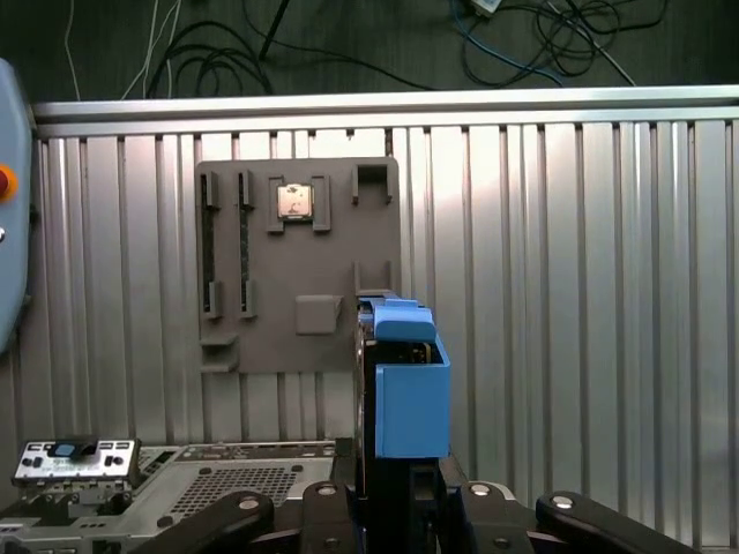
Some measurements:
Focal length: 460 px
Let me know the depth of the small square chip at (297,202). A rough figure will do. 0.46 meters.
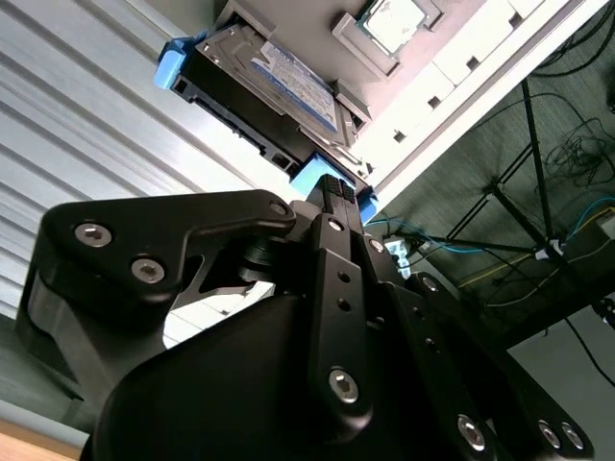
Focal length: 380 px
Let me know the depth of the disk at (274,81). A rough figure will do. 0.20 meters.
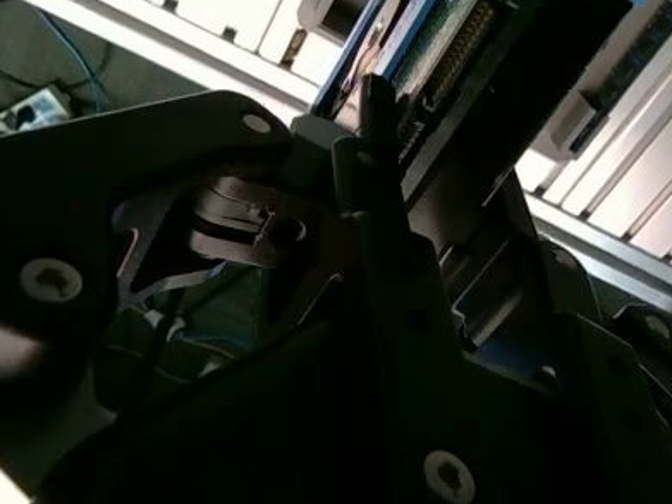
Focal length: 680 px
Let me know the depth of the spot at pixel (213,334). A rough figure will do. 1.57 meters.
